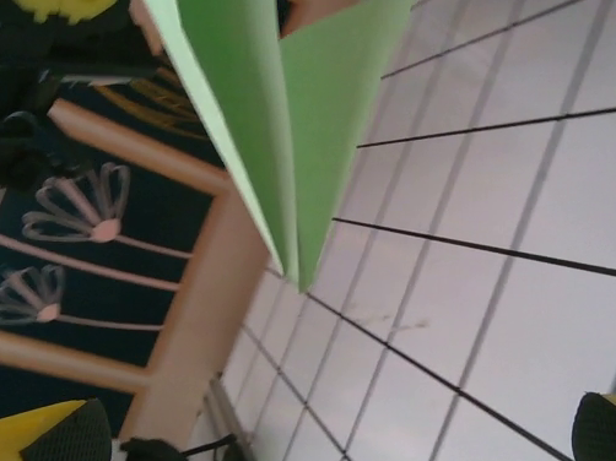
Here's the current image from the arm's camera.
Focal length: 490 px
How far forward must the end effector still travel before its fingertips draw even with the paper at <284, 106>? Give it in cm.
5.9 cm

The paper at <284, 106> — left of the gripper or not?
Yes

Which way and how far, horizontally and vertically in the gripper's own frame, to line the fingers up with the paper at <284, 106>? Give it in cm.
Left by 1.4 cm, then up by 4.9 cm

